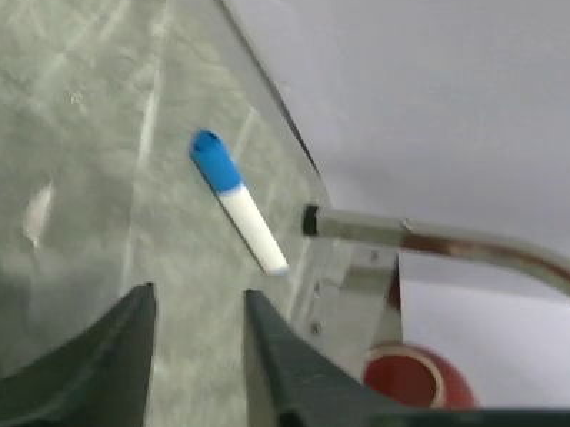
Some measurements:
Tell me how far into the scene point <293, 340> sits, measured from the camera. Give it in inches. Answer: Depth: 4.1 in.
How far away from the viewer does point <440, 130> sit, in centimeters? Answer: The camera is 37.7 cm from point <440, 130>.
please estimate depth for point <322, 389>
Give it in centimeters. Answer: 8.2 cm or so.
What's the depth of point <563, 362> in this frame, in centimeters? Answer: Roughly 67.7 cm from the viewpoint.
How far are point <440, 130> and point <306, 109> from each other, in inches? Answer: About 3.5 in apart.
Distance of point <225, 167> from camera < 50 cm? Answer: Yes
